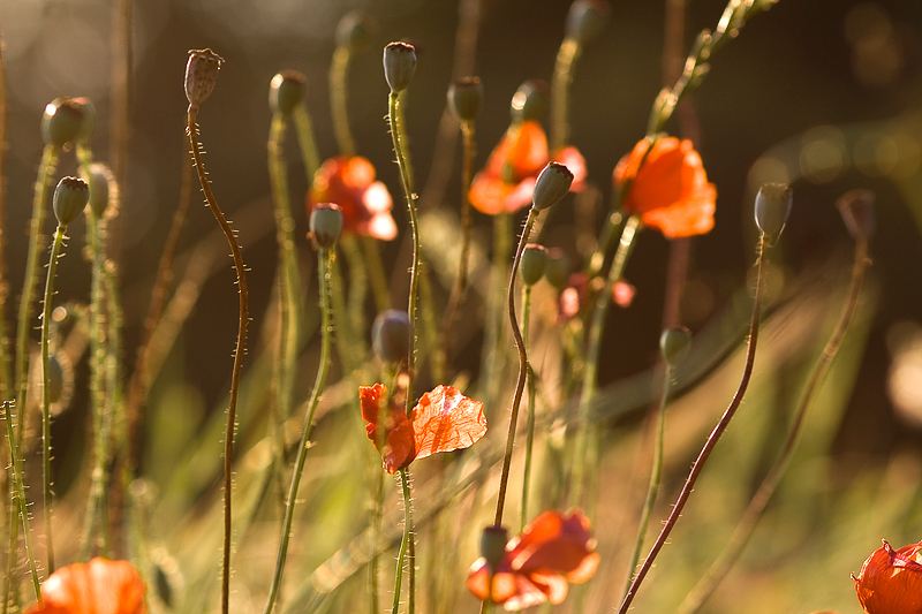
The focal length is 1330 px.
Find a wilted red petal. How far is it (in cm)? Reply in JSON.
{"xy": [446, 422], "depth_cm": 41.1}
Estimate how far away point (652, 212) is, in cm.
54.2
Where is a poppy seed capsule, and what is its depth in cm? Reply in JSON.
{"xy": [201, 75], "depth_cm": 38.7}
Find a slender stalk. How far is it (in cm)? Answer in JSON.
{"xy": [711, 439], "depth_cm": 37.7}
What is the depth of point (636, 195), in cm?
53.5
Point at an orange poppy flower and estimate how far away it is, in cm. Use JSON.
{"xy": [538, 562], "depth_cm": 38.1}
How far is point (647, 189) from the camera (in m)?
0.538
